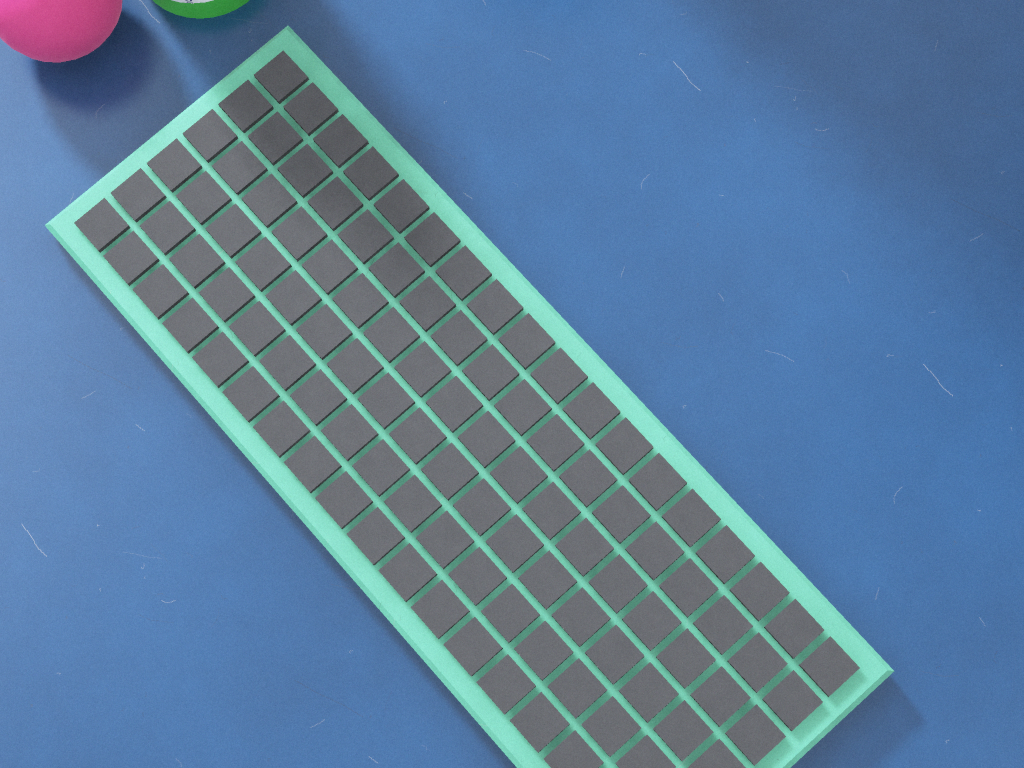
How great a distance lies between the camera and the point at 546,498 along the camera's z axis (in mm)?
731

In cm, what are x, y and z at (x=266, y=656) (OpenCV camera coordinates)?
(-9.6, 10.6, 73.8)

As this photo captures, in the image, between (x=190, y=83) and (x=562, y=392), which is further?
(x=190, y=83)

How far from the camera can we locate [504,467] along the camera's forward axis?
2.410 ft

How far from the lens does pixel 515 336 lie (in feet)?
2.45

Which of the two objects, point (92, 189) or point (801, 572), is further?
point (92, 189)

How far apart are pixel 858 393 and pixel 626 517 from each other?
4.25 inches

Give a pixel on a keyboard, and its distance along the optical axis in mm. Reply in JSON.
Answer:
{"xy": [458, 439], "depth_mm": 741}

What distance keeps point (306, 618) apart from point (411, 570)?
4.9 cm

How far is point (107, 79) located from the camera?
2.623 ft

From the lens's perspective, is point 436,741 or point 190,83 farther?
point 190,83

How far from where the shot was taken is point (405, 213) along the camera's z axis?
76.1 centimetres

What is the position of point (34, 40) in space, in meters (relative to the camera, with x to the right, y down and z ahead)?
(-0.192, -0.138, 0.763)

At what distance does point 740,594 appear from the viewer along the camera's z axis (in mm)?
719

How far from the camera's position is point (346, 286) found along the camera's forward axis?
2.477 feet

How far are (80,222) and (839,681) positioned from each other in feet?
1.15

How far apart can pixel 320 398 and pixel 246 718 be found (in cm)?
12.7

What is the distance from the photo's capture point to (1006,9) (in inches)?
31.09
